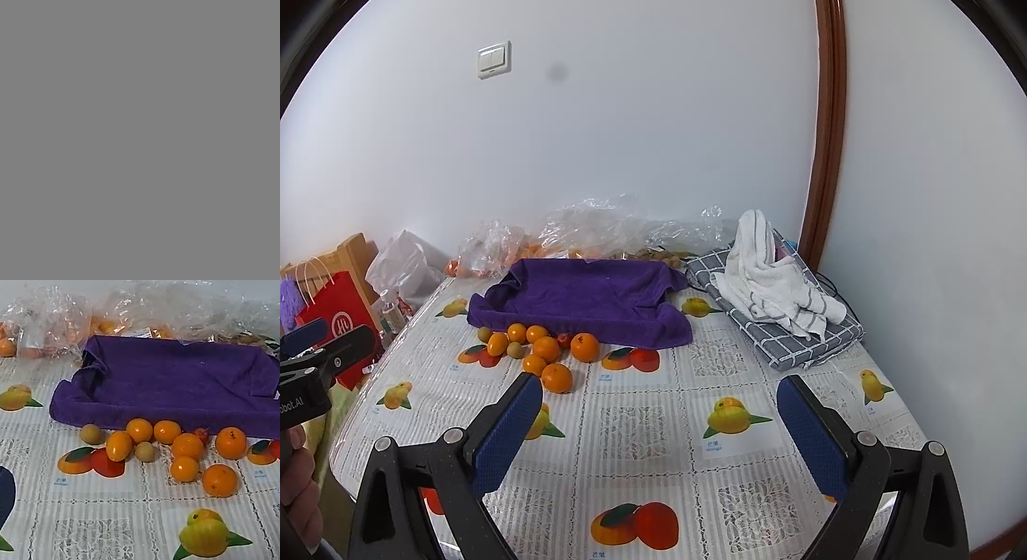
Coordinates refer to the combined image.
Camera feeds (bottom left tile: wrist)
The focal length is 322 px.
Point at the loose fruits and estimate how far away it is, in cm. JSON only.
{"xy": [175, 449], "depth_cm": 38.7}
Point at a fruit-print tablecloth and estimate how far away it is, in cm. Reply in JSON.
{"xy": [102, 548], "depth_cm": 28.6}
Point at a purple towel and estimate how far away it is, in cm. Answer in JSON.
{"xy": [180, 386], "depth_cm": 52.7}
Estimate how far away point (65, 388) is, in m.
0.431
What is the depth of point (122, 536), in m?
0.299
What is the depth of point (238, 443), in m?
0.391
